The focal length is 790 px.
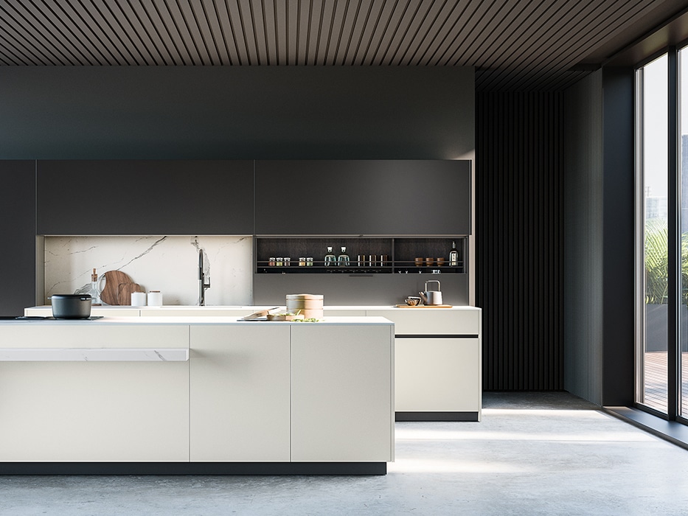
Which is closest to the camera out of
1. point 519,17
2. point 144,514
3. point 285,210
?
point 144,514

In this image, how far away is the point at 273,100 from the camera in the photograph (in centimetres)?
710

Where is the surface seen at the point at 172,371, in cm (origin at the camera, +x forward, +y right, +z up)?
(464, -100, -66)

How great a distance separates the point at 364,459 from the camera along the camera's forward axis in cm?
467

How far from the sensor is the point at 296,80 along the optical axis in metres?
7.09

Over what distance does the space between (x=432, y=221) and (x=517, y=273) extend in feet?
5.38

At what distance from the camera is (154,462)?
469 centimetres

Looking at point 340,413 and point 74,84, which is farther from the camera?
point 74,84

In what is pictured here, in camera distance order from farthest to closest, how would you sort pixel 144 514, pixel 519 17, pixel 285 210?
pixel 285 210, pixel 519 17, pixel 144 514

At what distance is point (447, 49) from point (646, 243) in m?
2.33

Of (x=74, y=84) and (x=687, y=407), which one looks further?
(x=74, y=84)

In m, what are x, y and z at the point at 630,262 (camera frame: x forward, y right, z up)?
(6.86, 2.48, -0.04)

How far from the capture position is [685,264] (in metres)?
5.96

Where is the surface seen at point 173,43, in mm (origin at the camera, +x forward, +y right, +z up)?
(6360, -1368, 1721)

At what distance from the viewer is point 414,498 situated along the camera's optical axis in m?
4.25

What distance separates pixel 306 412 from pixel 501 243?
3993 mm

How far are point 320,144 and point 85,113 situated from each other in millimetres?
2119

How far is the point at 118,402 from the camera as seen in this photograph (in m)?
4.64

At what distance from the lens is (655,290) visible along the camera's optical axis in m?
6.45

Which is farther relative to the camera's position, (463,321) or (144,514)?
(463,321)

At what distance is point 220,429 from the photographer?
4.65m

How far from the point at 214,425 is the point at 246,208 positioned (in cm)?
262

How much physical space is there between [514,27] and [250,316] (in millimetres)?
2953
